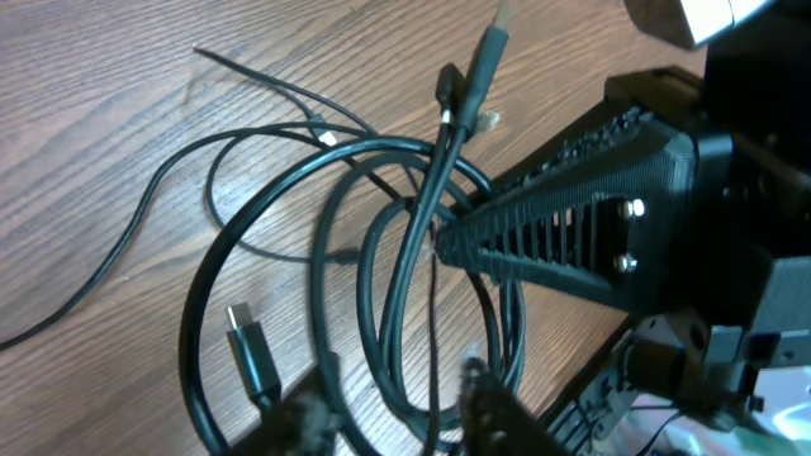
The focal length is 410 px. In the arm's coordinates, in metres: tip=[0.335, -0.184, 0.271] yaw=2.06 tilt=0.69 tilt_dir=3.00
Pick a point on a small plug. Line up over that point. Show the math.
Small plug: at (322, 133)
Spot straight below the gripper: (258, 293)
Gap right in the picture: about 0.050 m
Gap up in the picture: about 0.145 m
Picture right, in the arm's axes = (cos(yaw), sin(yaw)) = (cos(2.06), sin(2.06)) = (-0.470, 0.883)
Picture up, in the arm's axes = (-sin(yaw), cos(yaw)) = (-0.883, -0.470)
Move = gap right * picture right + gap up * picture up = 0.050 * (-0.470, 0.883) + 0.145 * (-0.883, -0.470) = (-0.152, -0.024) m
New position = tip + move = (0.335, -0.184) + (-0.152, -0.024) = (0.183, -0.208) m
Distance to move = sqrt((-0.152)^2 + (-0.024)^2) = 0.154 m
Already lined up (within 0.02 m)? 0.154 >= 0.02, so no
